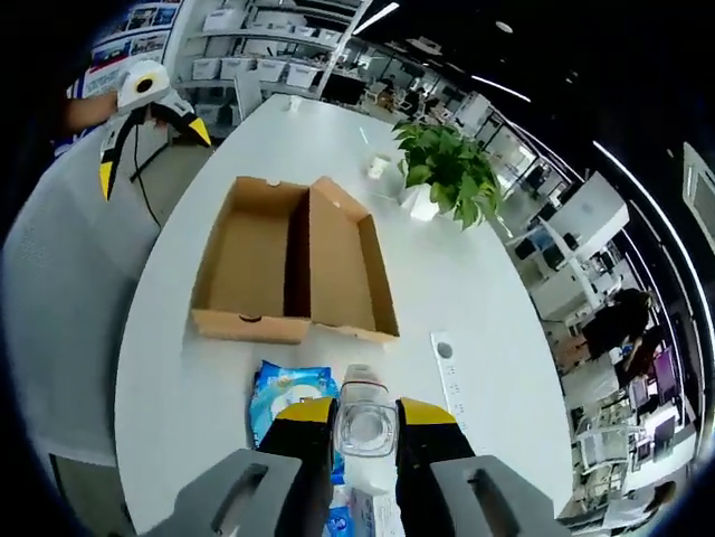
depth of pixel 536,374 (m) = 0.579
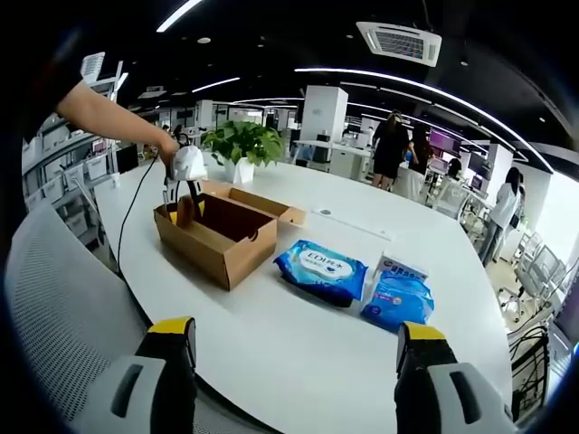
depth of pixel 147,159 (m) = 3.805
